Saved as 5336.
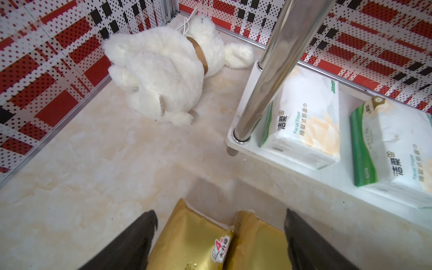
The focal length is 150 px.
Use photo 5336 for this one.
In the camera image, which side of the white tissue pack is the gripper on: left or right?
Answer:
left
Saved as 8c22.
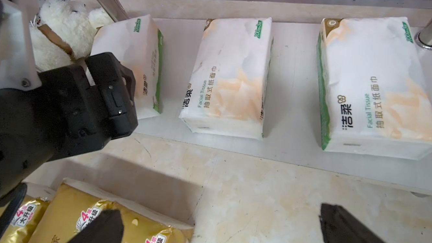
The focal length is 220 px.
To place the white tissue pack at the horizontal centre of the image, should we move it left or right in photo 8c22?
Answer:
left
